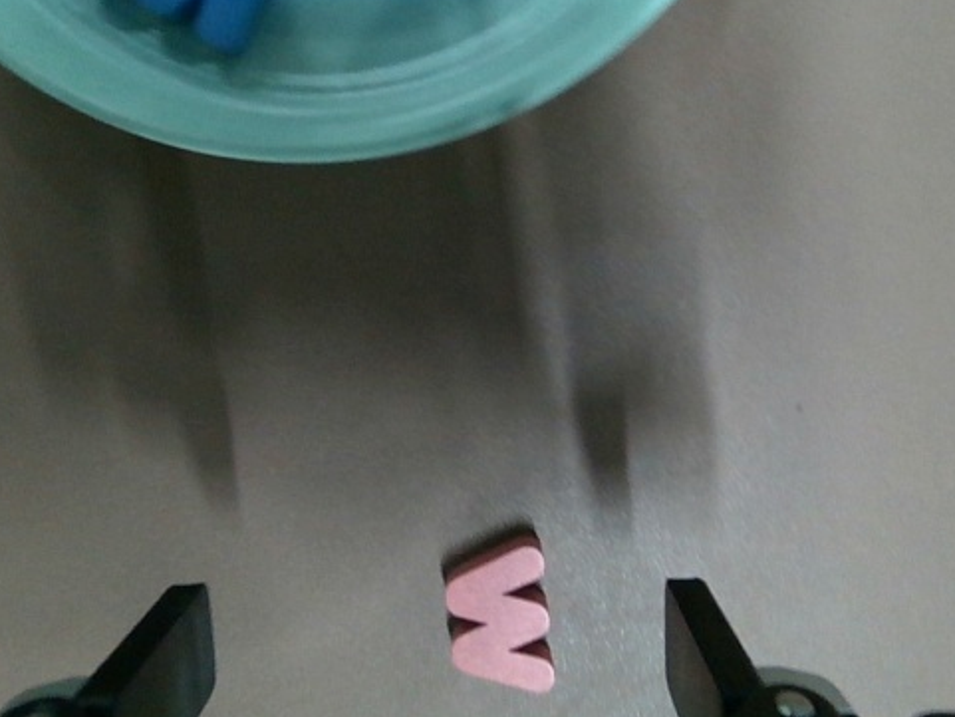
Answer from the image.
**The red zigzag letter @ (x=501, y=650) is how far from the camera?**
18.1 cm.

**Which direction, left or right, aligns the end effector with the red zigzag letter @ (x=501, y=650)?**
Right.

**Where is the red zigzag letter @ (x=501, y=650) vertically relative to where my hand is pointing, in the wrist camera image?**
Down: 2.2 cm.

